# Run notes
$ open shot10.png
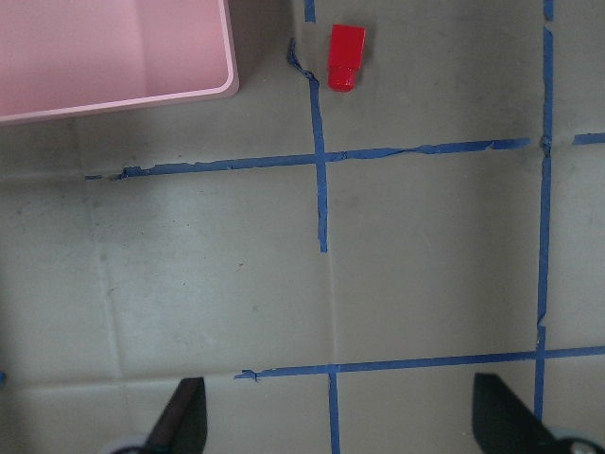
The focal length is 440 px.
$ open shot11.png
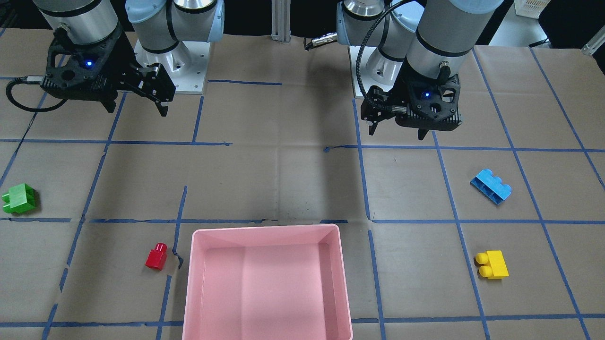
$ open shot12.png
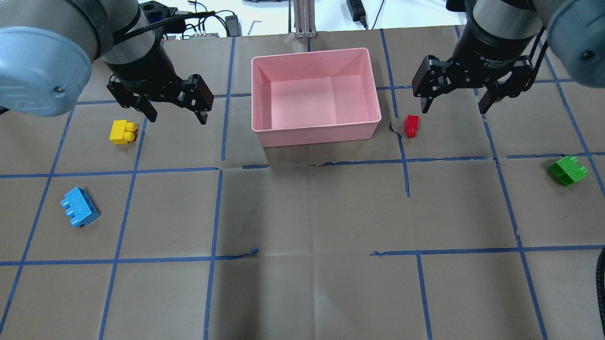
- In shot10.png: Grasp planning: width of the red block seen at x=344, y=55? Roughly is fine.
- Just about 3 centimeters.
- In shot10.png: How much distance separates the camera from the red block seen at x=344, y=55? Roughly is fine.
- 41 centimeters, roughly.
